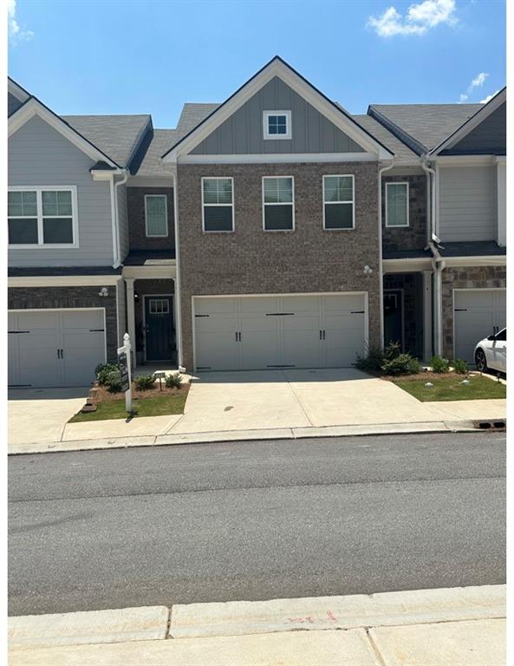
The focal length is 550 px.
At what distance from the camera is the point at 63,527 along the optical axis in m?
6.12

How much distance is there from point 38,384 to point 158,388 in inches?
174

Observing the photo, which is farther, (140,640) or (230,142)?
(230,142)

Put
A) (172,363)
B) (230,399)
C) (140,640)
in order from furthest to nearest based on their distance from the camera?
1. (172,363)
2. (230,399)
3. (140,640)

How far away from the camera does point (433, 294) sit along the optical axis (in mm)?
18000

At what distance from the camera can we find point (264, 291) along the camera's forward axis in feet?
56.0

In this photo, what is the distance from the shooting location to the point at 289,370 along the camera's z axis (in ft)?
56.7

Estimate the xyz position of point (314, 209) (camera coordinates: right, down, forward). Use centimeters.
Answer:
(177, -381, 1708)

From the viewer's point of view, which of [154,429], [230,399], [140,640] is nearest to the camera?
[140,640]

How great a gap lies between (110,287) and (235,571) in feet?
42.6

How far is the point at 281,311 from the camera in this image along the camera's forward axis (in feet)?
57.5

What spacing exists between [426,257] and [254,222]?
5632 millimetres

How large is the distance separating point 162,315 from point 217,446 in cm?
1098

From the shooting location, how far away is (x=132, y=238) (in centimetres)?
1938

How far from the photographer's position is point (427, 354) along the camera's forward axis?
18562 mm

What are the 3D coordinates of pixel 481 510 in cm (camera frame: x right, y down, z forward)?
(250, 198, 617)

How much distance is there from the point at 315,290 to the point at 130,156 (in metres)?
8.02

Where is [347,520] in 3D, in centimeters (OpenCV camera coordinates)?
(98, 204, 602)

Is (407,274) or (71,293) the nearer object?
(71,293)

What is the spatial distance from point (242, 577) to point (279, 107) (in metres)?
15.1

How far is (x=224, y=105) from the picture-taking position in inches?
652

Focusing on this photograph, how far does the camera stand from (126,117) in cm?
2289

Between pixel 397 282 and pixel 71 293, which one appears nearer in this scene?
pixel 71 293
